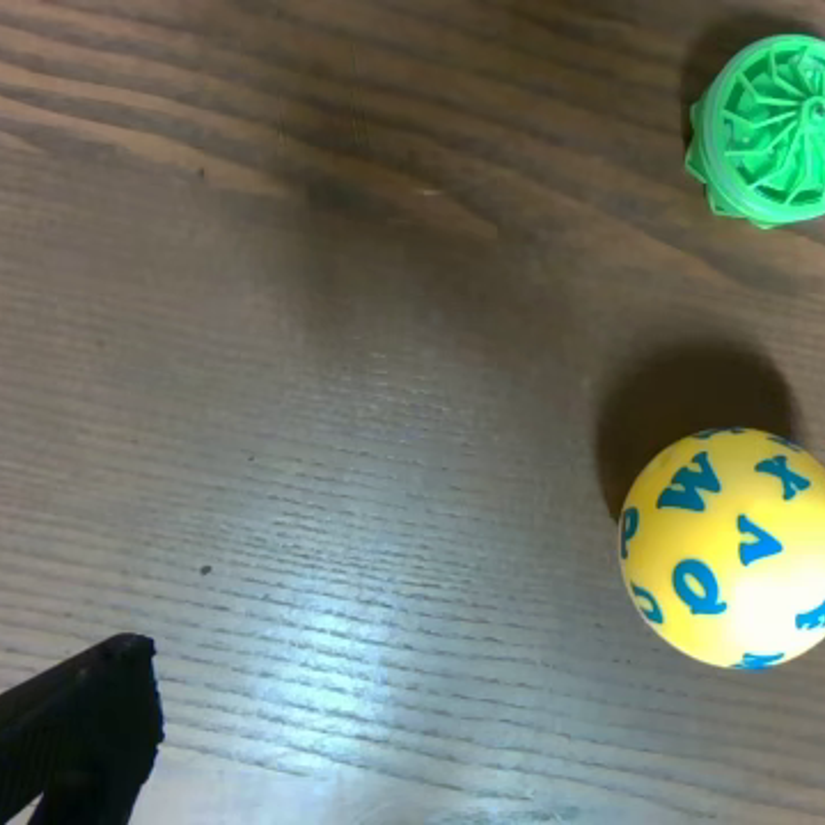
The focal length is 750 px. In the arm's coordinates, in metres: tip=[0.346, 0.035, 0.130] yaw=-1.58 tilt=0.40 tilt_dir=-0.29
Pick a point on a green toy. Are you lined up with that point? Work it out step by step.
Green toy: at (784, 115)
Going straight down, the gripper lands at: (447, 489)
Gap right in the picture ≈ 0.091 m
Gap up in the picture ≈ 0.110 m
Picture right, in the arm's axes = (cos(yaw), sin(yaw)) = (cos(-1.58), sin(-1.58)) = (-0.009, -1.000)
Picture up, in the arm's axes = (-sin(yaw), cos(yaw)) = (1.000, -0.009)
Move = gap right × picture right + gap up × picture up = 0.091 × (-0.009, -1.000) + 0.110 × (1.000, -0.009) = (0.109, -0.092) m
Goal = tip + move = (0.346, 0.035) + (0.109, -0.092) = (0.455, -0.057) m
Length of the move = √(0.109² + (-0.092)²) = 0.143 m
Lined up (within 0.02 m)? 0.143 ≥ 0.02, so no
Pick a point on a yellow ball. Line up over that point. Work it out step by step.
Yellow ball: at (739, 537)
Going straight down, the gripper lands at: (447, 489)
Gap right in the picture ≈ 0.068 m
Gap up in the picture ≈ -0.001 m
Picture right, in the arm's axes = (cos(yaw), sin(yaw)) = (cos(-1.58), sin(-1.58)) = (-0.009, -1.000)
Picture up, in the arm's axes = (-sin(yaw), cos(yaw)) = (1.000, -0.009)
Move = gap right × picture right + gap up × picture up = 0.068 × (-0.009, -1.000) + (-0.001) × (1.000, -0.009) = (-0.002, -0.068) m
Goal = tip + move = (0.346, 0.035) + (-0.002, -0.068) = (0.344, -0.033) m
Length of the move = √((-0.002)² + (-0.068)²) = 0.068 m
Lined up to begin with (within 0.02 m)? 0.068 ≥ 0.02, so no
